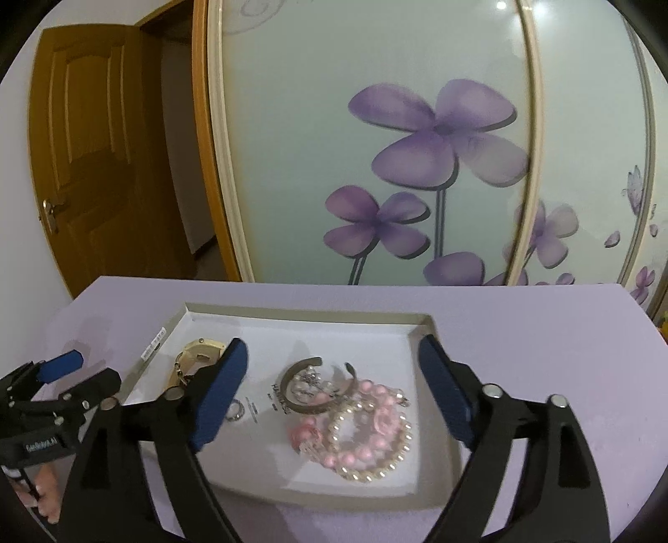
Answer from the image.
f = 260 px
Q: How far back from the lens is pixel (147, 233)?
A: 1.287 meters.
Q: What is the depth separation between pixel (507, 300) and pixel (397, 238), the farther of the two?
A: 0.362 meters.
Q: Tell me the distance from the viewpoint to pixel (408, 314).
A: 0.254 meters.
Q: Which is farther away in this picture, pixel (436, 112) or pixel (518, 296)?
A: Pixel (436, 112).
Q: dist pixel (436, 112) to pixel (257, 154)?
A: 0.446 meters.
Q: camera to pixel (257, 154) distance pls
A: 0.578 meters.
Q: How far do you reckon pixel (507, 300) is from pixel (518, 296)?
A: 0.026 meters.
